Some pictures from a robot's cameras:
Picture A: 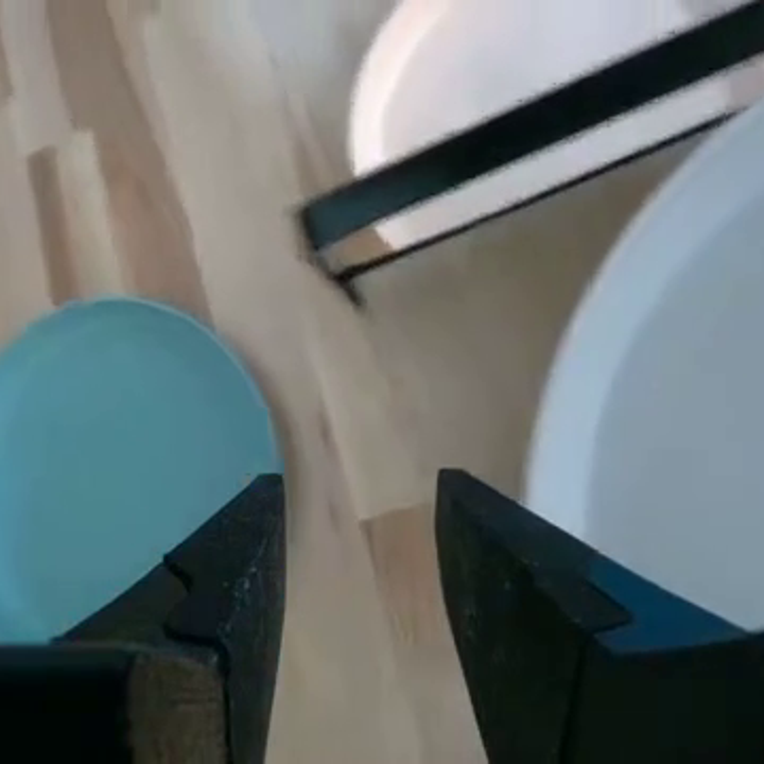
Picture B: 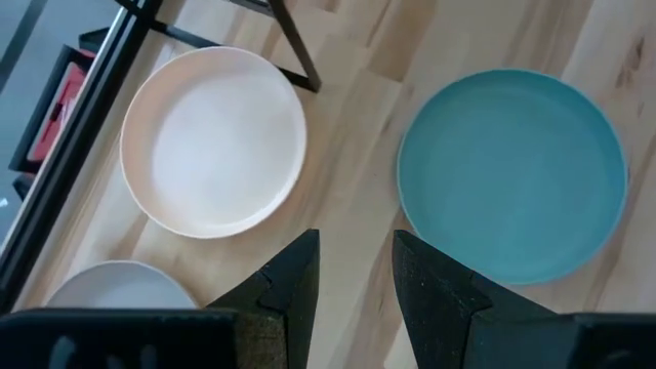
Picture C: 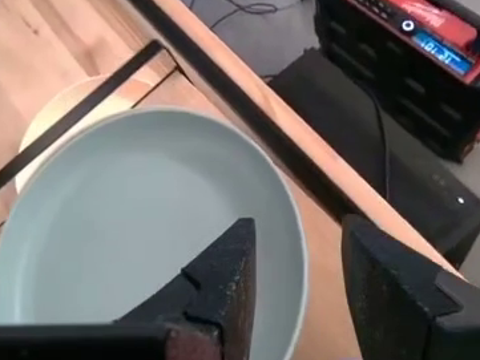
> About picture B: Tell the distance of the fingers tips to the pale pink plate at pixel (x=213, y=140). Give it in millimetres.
268 mm.
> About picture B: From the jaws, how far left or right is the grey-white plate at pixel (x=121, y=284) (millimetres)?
219 mm to the left.
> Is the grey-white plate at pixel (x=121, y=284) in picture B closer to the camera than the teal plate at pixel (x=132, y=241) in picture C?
No.
